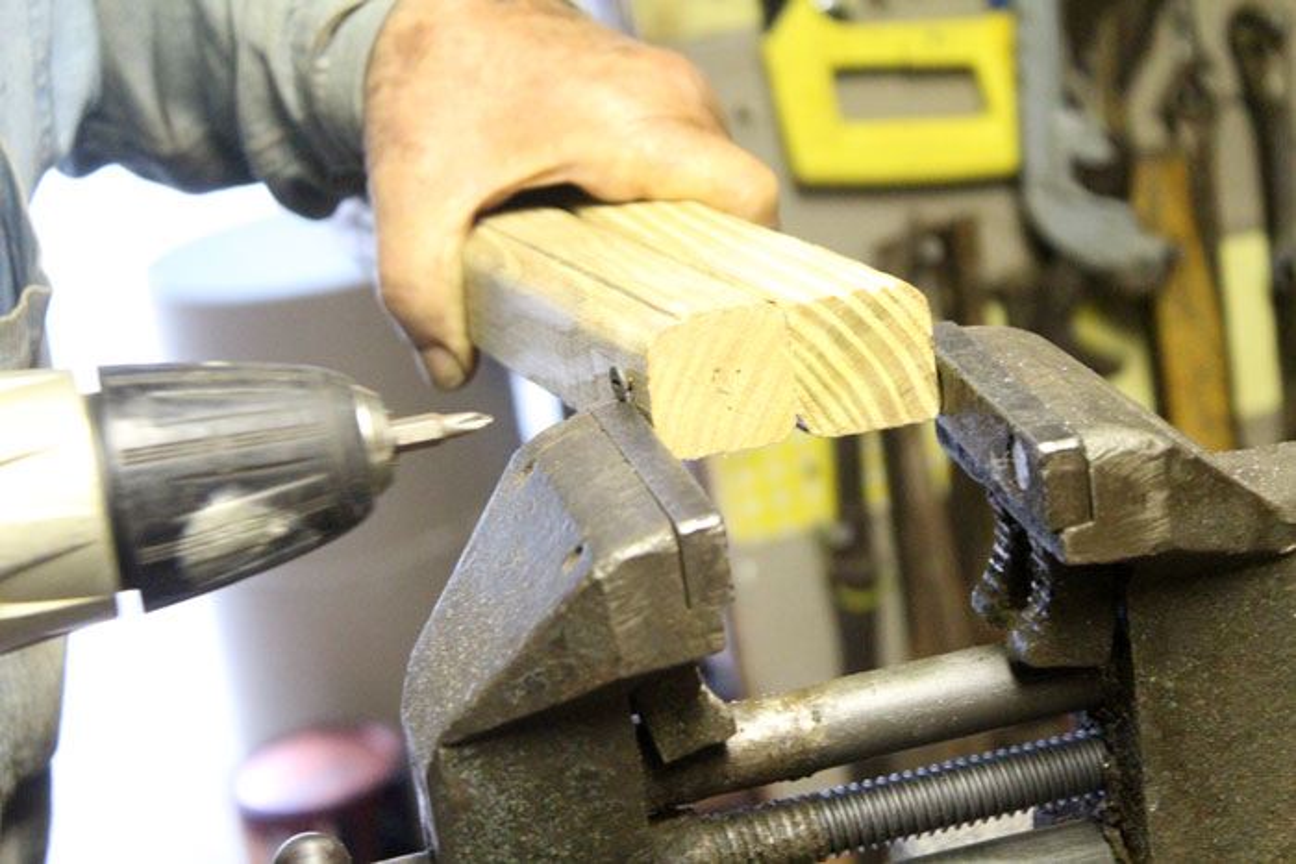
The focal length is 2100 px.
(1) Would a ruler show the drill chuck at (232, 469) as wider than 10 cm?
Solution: no
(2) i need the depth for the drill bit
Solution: 52.8 cm
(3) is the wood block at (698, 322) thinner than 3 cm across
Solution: no
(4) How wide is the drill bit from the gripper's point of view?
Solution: 0.7 cm
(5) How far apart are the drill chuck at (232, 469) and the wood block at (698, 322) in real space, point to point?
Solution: 11.8 cm
